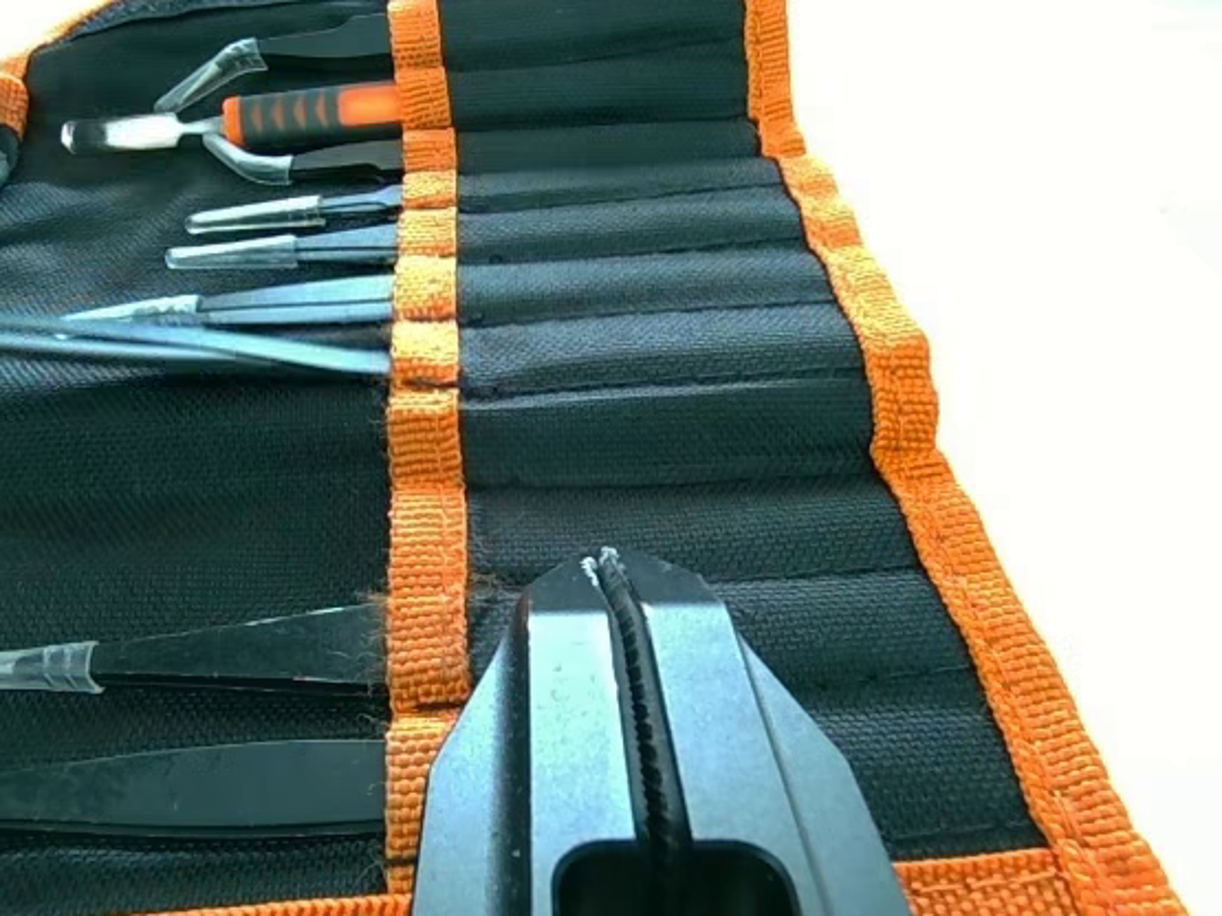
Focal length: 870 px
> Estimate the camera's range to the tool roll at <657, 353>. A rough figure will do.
13 centimeters
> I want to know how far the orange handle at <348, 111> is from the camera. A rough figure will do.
17 centimeters
